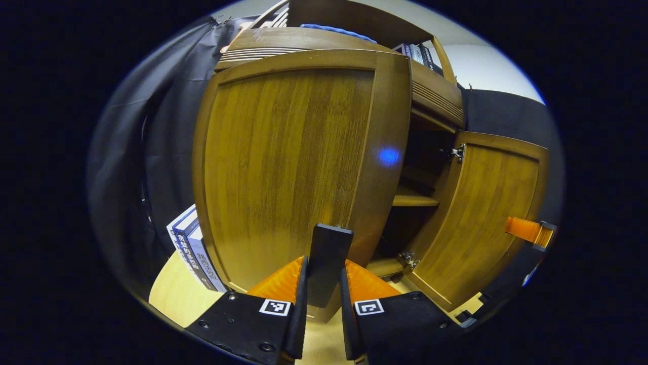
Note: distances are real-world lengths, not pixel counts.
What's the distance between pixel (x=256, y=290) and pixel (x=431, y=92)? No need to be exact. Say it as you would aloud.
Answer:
Seventeen inches.
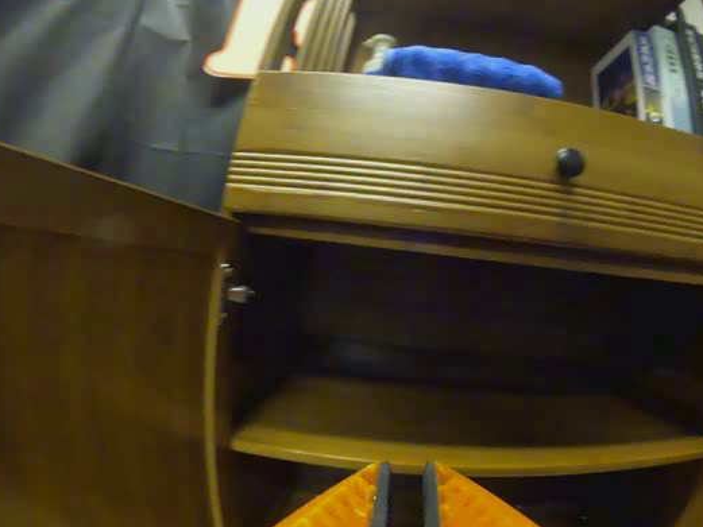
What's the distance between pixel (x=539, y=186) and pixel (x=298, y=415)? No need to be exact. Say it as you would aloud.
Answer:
Fourteen inches.
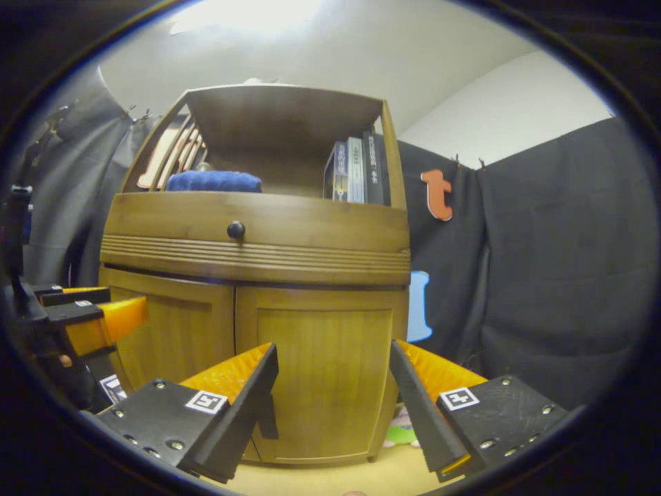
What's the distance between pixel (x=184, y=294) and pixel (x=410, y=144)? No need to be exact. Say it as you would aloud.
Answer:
Forty-five inches.
